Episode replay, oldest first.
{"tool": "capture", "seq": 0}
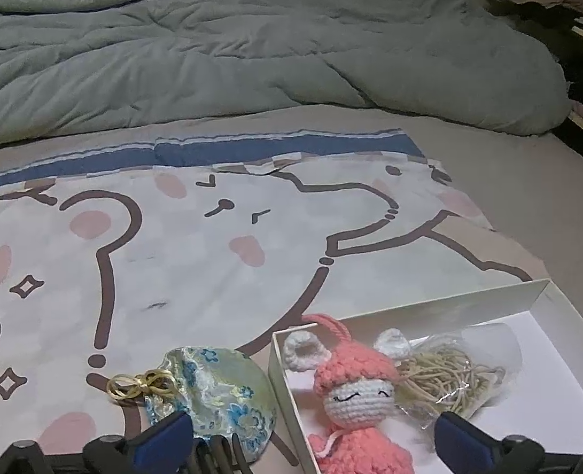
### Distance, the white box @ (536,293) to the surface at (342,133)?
roughly 15.6 in

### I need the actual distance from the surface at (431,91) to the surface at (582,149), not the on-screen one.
roughly 22.2 in

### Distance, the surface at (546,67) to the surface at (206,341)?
roughly 43.5 in

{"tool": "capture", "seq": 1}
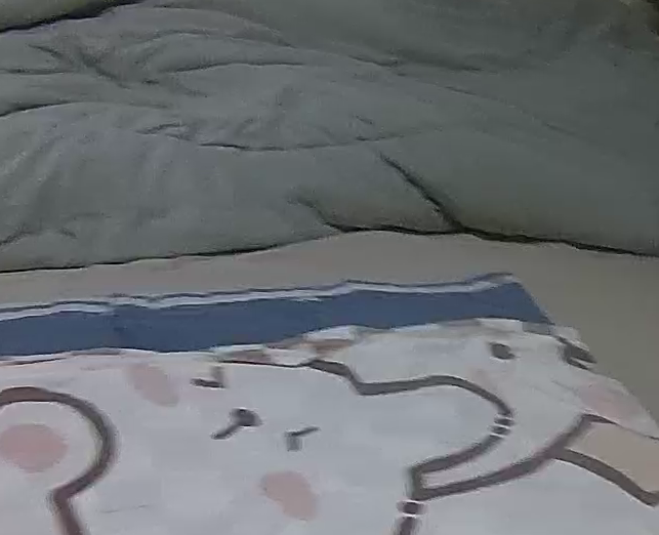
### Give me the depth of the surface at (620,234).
roughly 38.6 in

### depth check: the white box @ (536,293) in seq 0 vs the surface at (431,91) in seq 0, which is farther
the surface at (431,91) in seq 0

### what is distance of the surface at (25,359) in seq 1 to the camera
roughly 20.0 in

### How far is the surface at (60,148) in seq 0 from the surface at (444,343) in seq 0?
roughly 22.2 in

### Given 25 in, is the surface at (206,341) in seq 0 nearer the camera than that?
yep

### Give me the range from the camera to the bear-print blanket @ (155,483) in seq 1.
roughly 17.6 in

